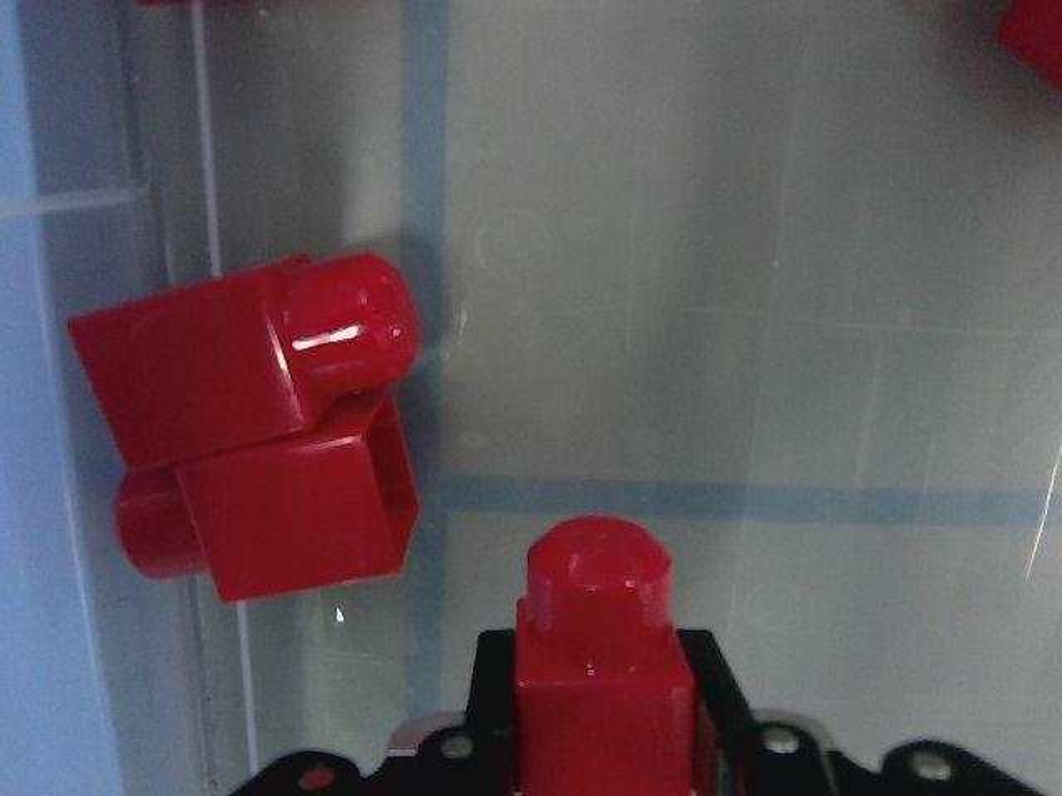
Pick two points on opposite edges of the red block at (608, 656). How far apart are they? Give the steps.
Real size ≈ 3.0 cm
Edge pixels: (516, 656), (684, 656)
Size in the image = 684 − 516 = 168 px
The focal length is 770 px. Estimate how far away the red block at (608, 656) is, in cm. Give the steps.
Distance = focal length × real size / size in the image = 770 × 3.0 / 168 = 13.8 cm
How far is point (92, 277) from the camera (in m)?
0.15
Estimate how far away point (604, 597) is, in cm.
13.5
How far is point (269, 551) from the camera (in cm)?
15.0
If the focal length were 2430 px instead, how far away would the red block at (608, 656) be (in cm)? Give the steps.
Distance = focal length × real size / size in the image = 2430 × 3.0 / 168 = 43.4 cm
